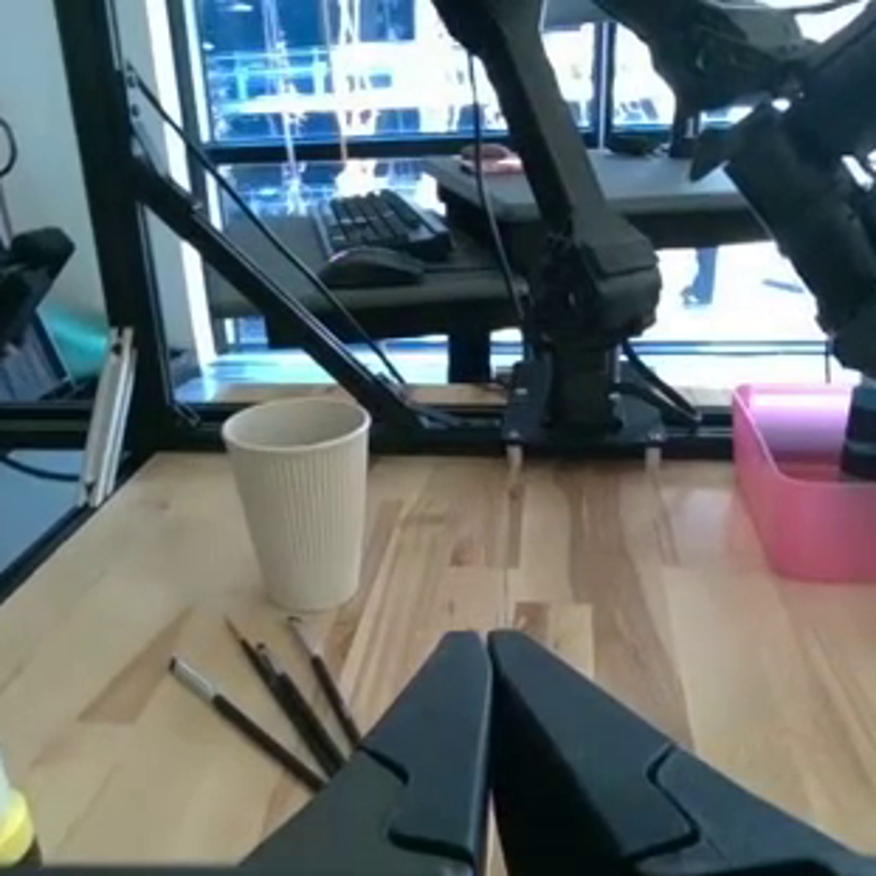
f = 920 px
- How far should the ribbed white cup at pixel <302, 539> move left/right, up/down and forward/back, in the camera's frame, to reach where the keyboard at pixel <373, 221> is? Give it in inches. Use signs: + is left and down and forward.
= -0.3, -15.8, 28.0
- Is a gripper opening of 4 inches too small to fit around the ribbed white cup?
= No.
